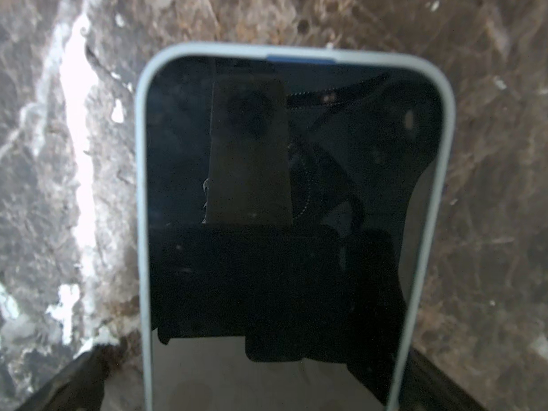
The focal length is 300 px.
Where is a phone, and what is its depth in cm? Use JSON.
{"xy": [294, 146], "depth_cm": 7.4}
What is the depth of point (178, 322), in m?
0.085
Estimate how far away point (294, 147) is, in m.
0.074
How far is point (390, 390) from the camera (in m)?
0.091
